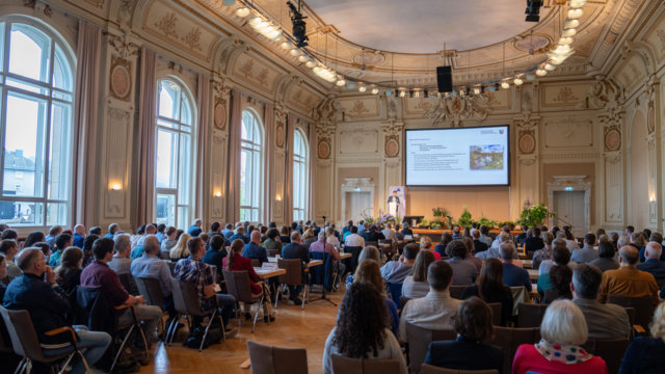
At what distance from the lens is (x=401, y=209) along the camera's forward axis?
17.3m

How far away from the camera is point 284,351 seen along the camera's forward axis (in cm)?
234

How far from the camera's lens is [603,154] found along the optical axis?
1535 cm

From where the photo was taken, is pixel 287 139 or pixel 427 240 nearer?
pixel 427 240

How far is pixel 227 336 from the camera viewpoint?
529 cm

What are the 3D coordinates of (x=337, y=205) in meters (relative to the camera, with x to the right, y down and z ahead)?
(0.20, 0.77, 18.44)

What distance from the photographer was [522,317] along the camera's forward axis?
348 centimetres

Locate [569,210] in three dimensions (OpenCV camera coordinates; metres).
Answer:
(8.68, 0.86, 15.93)

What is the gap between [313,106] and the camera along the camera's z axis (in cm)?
1803

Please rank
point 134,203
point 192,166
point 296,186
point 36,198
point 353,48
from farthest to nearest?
1. point 296,186
2. point 353,48
3. point 192,166
4. point 134,203
5. point 36,198

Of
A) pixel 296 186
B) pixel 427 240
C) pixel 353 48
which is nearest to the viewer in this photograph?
pixel 427 240

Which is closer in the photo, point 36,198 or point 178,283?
point 178,283

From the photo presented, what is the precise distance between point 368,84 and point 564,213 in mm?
8776

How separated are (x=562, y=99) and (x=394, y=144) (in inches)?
249

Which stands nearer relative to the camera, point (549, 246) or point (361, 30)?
point (549, 246)

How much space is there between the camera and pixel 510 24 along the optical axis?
1200 cm

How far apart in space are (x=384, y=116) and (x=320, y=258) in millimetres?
11331

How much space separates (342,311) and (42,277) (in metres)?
2.53

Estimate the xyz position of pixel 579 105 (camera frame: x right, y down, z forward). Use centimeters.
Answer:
(888, -294, 1568)

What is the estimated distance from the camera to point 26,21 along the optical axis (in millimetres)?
7438

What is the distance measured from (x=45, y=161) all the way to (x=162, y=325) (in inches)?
173

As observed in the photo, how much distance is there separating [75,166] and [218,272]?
428 centimetres

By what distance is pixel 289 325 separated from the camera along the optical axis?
234 inches
